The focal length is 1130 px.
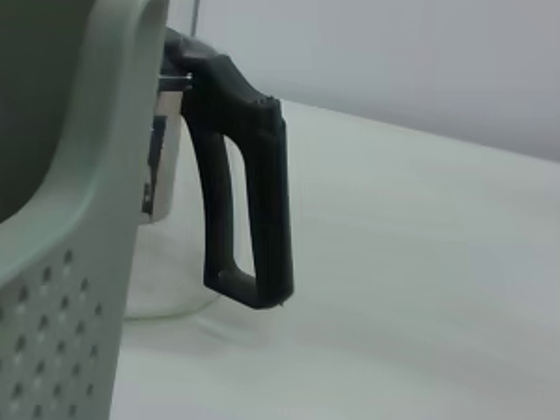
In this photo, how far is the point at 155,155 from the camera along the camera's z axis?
1.629 feet

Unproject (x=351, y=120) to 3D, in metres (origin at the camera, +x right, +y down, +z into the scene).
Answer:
(0.053, -0.066, 0.856)

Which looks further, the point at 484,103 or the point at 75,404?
the point at 484,103

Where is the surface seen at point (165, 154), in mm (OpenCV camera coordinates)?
(-50, -25, 498)

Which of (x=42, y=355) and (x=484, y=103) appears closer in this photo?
(x=42, y=355)

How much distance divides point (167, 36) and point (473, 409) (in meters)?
0.20

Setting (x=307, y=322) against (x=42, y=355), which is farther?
(x=307, y=322)

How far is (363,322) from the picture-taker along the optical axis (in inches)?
21.25

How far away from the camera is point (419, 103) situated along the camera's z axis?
87.4 cm

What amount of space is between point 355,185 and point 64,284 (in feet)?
1.65

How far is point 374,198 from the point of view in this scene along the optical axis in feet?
2.30

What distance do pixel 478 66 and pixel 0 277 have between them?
2.345 feet

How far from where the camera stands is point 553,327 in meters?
0.57

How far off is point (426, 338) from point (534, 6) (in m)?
0.38

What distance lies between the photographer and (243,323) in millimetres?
518

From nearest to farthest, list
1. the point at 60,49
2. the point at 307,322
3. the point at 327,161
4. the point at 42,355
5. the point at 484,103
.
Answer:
the point at 42,355 < the point at 60,49 < the point at 307,322 < the point at 327,161 < the point at 484,103

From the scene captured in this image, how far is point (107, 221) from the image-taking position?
240mm

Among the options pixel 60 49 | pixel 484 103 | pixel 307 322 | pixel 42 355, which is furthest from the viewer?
pixel 484 103

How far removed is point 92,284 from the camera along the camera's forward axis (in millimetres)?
240

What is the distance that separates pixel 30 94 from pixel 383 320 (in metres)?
0.29

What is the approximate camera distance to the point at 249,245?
0.54m

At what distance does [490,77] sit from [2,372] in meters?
0.69

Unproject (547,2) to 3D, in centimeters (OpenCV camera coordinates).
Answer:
(18.6, -14.5, 82.8)
